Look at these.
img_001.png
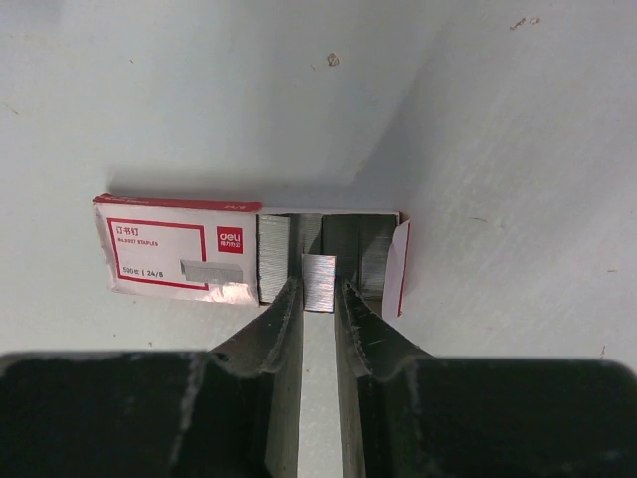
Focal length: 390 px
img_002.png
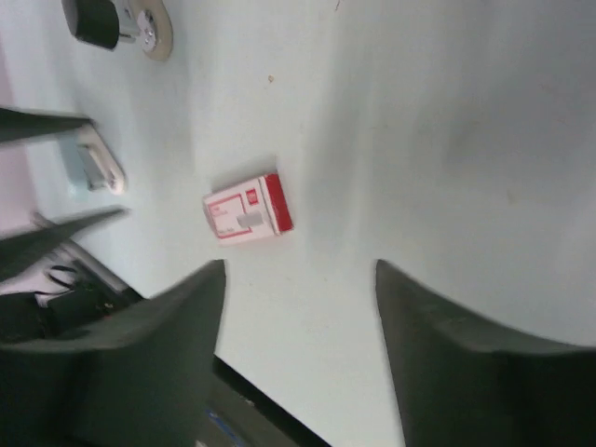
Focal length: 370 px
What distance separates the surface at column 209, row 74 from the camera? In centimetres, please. About 25.2 centimetres.
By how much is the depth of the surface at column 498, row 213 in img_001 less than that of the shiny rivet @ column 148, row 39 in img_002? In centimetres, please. 13.9 centimetres.
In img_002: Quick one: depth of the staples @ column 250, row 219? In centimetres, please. About 24.5 centimetres.
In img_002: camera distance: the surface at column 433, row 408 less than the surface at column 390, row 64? Yes.
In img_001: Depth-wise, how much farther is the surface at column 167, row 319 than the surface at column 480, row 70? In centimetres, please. About 5.5 centimetres.
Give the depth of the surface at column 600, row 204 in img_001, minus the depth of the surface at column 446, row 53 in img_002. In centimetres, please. -2.1 centimetres.
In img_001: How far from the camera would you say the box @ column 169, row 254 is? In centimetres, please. About 15.4 centimetres.
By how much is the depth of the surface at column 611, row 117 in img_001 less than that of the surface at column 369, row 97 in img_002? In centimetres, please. 5.8 centimetres.
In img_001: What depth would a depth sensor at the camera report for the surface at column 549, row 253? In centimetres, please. About 13.7 centimetres.
